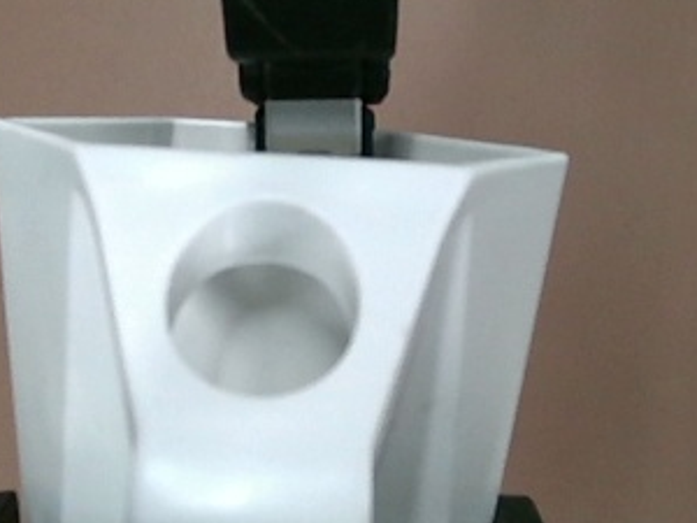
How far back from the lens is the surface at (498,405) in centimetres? Approximately 14.0 centimetres.
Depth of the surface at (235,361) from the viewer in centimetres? Roughly 12.7 centimetres.
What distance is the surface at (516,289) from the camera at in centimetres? Roughly 13.7 centimetres.
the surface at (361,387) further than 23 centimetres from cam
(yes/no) No.
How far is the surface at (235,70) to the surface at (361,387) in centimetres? Best guess: 57.0 centimetres.
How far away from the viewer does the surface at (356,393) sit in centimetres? About 10.9 centimetres from the camera.
